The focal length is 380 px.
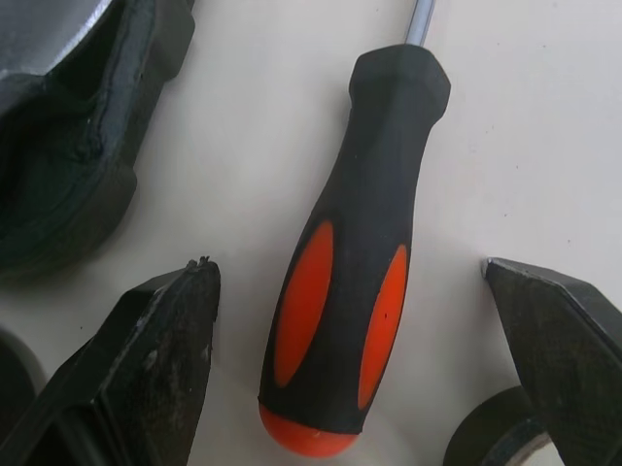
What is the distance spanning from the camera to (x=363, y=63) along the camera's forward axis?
0.315ft

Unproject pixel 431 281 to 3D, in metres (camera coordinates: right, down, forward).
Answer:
(0.032, 0.012, 0.100)

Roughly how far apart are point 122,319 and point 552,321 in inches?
3.04

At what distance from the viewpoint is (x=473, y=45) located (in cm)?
11.2

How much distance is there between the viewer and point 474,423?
89mm

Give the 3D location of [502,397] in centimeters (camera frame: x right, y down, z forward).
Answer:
(4.7, 4.0, 9.1)

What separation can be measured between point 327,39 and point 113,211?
77 millimetres

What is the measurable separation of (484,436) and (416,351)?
23mm

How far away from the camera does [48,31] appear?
80mm

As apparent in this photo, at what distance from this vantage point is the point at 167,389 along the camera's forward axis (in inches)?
2.55

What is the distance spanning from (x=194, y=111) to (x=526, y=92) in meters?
0.097

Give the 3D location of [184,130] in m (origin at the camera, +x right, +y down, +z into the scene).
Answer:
(-0.036, -0.029, 0.106)

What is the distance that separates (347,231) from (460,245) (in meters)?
0.040

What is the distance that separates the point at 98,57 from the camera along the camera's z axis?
0.085 metres

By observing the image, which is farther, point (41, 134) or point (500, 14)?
point (500, 14)

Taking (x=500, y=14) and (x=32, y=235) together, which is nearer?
(x=32, y=235)

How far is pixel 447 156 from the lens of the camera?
107mm

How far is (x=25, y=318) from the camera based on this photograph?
9.5cm

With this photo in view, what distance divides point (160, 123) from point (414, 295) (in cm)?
8.4

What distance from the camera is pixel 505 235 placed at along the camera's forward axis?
0.104m
